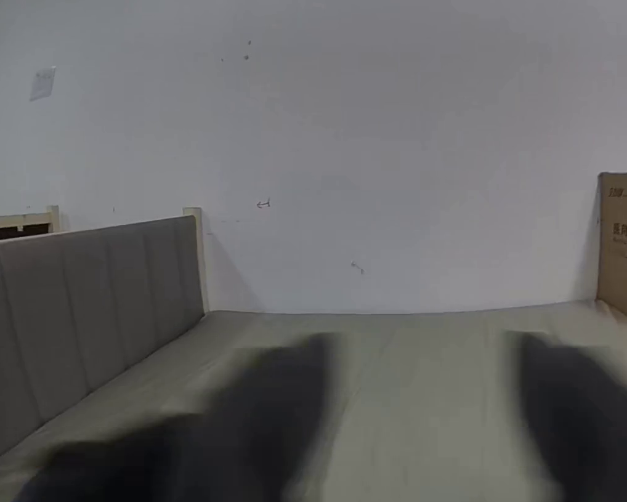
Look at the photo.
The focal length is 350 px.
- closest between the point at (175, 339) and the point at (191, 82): point at (175, 339)
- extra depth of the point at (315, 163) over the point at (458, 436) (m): 0.657
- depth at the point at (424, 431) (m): 0.569
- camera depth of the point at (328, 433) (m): 0.605
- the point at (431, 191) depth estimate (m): 1.120
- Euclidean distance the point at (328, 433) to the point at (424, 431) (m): 0.172
